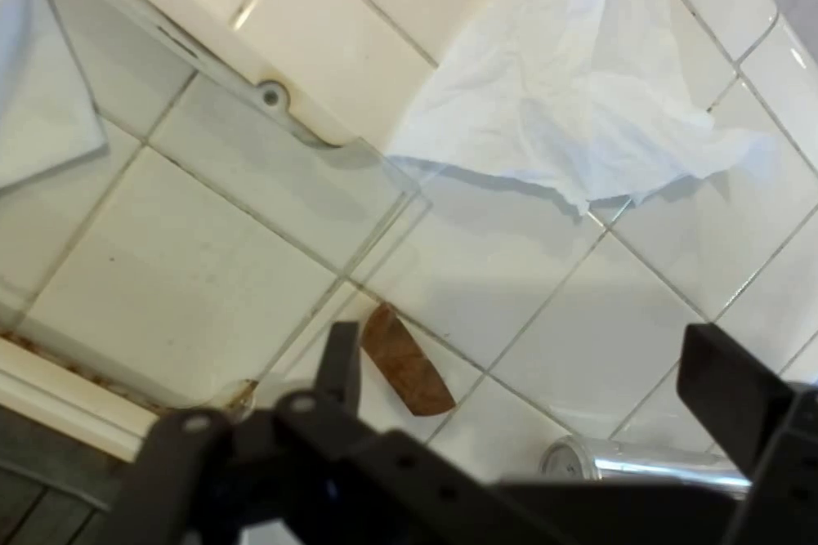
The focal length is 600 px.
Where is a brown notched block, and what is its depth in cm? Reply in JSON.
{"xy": [392, 349], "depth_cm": 32.4}
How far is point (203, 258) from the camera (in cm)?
29.4
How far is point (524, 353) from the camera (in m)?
0.36
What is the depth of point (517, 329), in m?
0.36
